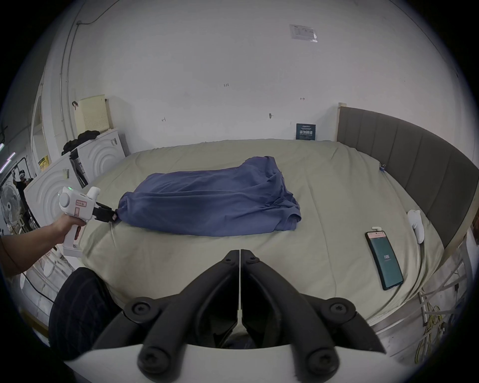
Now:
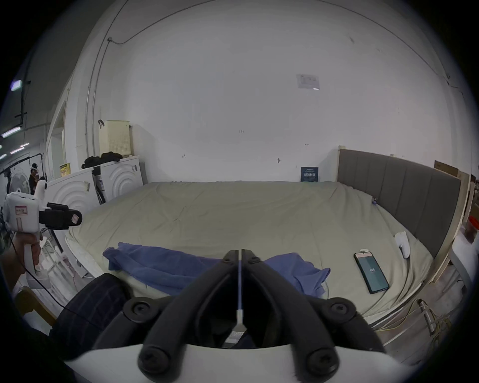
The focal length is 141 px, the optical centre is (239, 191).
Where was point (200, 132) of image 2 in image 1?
[180, 91]
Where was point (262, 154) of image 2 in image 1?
[251, 109]
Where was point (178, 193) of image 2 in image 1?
[157, 160]
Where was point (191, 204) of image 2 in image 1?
[169, 170]
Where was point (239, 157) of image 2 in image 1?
[225, 114]
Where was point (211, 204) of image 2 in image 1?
[191, 168]
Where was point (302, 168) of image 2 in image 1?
[298, 125]
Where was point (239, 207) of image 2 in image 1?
[223, 169]
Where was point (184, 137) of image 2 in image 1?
[163, 98]
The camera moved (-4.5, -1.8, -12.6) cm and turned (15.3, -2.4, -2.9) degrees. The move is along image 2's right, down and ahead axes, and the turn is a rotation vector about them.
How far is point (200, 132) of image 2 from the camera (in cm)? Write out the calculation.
In image 1: (180, 91)
Lens distortion: too large to triangulate
Depth by eye ≈ 132.2 cm
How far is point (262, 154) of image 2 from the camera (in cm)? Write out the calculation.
In image 1: (251, 109)
Lens distortion: too large to triangulate
Depth by eye ≈ 129.3 cm
